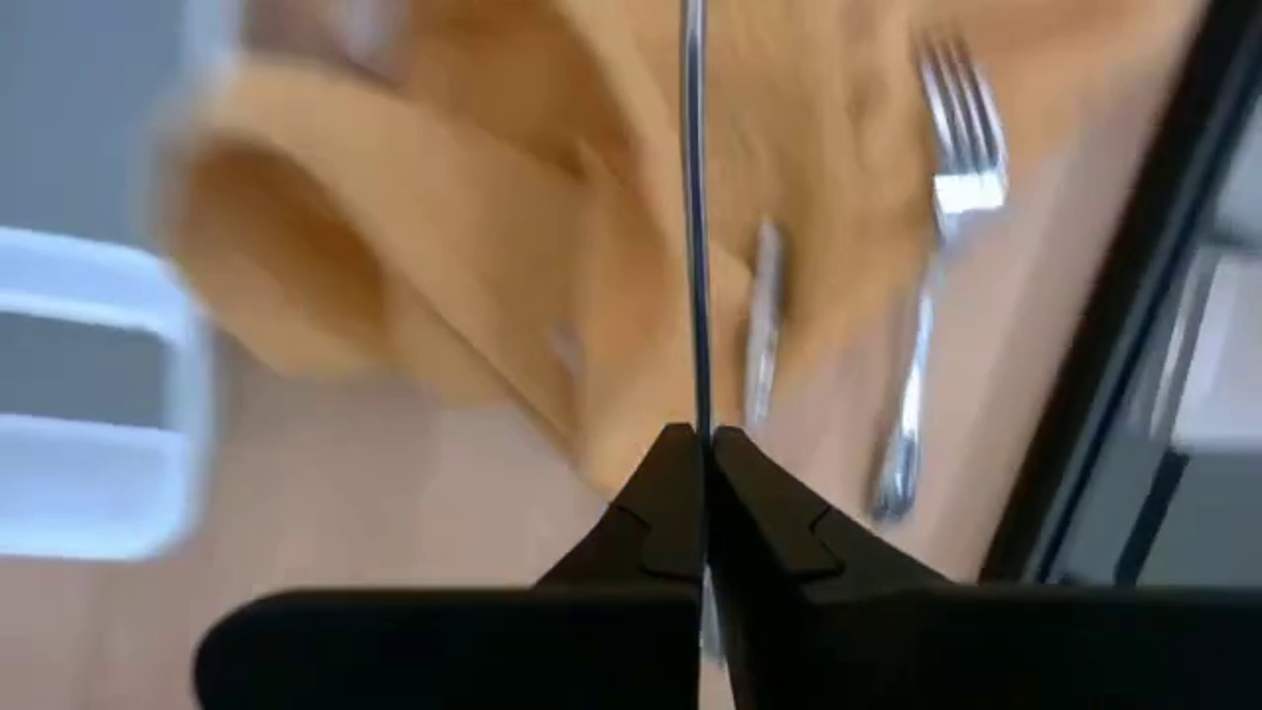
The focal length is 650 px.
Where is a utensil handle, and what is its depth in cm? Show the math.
Position in the image: (900, 464)
Edges: (888, 521), (935, 289)
Size in pixels = √((935 - 888)² + (521 - 289)²) = 237 px
Real size ≈ 9.8 cm
Distance from the camera = focal length · real size / size in pixels = 650 · 9.8 / 237 = 26.9 cm
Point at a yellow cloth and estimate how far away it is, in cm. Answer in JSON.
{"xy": [336, 217], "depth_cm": 16.6}
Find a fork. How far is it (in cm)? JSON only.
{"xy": [971, 174], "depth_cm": 22.2}
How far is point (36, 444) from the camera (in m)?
0.191
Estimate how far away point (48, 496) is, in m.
0.167
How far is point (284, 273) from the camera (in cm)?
16.3
